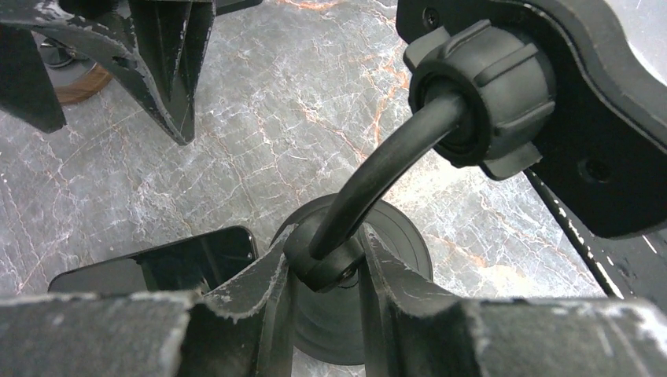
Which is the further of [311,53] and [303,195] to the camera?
[311,53]

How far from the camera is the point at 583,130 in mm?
80

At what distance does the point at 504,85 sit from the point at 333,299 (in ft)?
0.58

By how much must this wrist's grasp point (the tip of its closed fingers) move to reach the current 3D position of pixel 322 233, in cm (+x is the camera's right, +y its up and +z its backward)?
(-0.3, 0.6, 5.2)

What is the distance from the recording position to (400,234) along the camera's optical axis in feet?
0.76

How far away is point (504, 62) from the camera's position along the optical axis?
77mm

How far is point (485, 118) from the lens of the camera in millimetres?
79

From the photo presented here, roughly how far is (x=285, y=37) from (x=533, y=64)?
25.8 cm

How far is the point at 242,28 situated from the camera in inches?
11.86

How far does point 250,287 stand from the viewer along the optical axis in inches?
3.17

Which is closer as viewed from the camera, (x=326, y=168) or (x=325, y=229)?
(x=325, y=229)

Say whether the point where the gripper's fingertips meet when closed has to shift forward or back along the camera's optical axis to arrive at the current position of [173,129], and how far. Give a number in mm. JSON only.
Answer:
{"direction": "forward", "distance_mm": 30}

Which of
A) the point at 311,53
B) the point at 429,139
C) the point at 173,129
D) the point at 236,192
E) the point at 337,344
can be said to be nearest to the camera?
the point at 429,139

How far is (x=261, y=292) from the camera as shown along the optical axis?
77 mm

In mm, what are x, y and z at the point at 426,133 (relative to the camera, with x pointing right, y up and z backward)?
(21, 13, -81)

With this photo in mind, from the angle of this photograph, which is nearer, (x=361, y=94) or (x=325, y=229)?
(x=325, y=229)

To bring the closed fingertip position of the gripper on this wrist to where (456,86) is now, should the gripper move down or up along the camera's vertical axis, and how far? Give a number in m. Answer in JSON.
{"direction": "up", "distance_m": 0.044}

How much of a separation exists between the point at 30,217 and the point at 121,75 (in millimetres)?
209

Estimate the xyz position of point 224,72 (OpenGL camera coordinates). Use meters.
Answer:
(-0.098, 0.100, -0.289)

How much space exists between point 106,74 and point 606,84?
13.58 inches

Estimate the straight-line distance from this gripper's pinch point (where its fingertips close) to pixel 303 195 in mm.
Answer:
108

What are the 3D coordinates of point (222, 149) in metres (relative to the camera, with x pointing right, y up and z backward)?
(-0.092, 0.032, -0.268)

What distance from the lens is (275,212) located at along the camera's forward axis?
25.1 centimetres

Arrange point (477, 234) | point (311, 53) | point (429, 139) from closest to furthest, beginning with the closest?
point (429, 139)
point (477, 234)
point (311, 53)

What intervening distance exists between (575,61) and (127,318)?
0.305ft

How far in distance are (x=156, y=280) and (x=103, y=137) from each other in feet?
0.44

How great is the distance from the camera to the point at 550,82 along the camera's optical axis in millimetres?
79
